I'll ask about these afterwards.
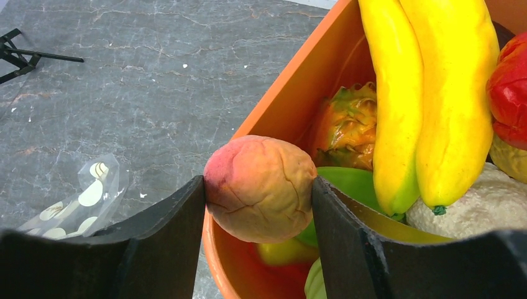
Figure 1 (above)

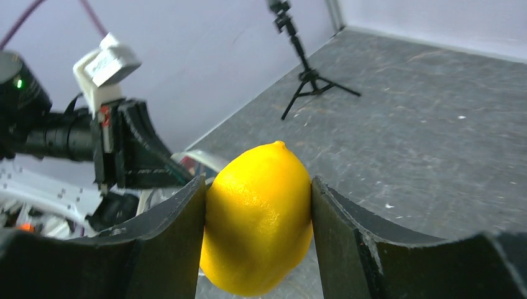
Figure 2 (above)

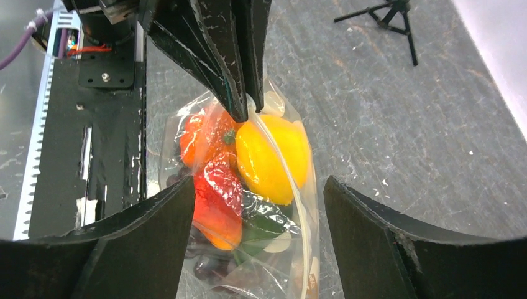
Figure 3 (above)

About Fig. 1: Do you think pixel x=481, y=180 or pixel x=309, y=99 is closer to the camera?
pixel x=481, y=180
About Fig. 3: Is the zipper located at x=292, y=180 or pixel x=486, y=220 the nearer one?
zipper located at x=292, y=180
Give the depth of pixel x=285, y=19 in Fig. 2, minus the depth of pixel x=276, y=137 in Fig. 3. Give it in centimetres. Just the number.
30.6
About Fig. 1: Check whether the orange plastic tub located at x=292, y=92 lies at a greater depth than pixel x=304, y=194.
yes
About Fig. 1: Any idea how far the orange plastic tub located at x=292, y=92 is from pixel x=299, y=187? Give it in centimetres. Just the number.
8.8
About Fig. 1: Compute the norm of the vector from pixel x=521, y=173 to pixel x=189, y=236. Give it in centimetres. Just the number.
19.4
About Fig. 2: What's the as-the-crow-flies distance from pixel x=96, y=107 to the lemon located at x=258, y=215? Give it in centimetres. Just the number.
24.8
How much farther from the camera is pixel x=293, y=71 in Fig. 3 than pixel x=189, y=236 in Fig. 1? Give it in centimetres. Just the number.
35.9
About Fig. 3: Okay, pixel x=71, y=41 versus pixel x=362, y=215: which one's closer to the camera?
pixel x=362, y=215
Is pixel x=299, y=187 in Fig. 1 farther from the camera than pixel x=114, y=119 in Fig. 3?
no
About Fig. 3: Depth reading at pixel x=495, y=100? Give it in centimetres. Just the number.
55.2
